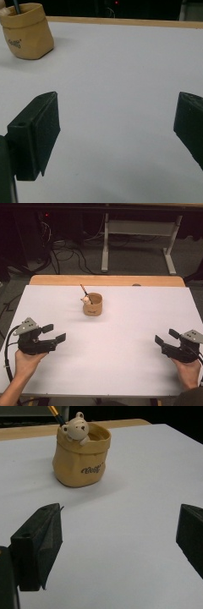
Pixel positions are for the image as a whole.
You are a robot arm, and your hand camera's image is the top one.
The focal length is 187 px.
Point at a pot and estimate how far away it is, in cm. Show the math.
Location: (26, 31)
Opposite edges: (19, 13), (35, 59)
Apparent size = sqrt((35 - 19)^2 + (59 - 13)^2) = 49 px
Physical size: about 7.5 cm
Distance from the camera = focal length * physical size / apparent size = 187 * 7.5 / 49 = 28.6 cm
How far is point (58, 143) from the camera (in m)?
0.181
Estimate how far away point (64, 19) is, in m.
0.554
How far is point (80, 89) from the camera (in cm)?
24.4
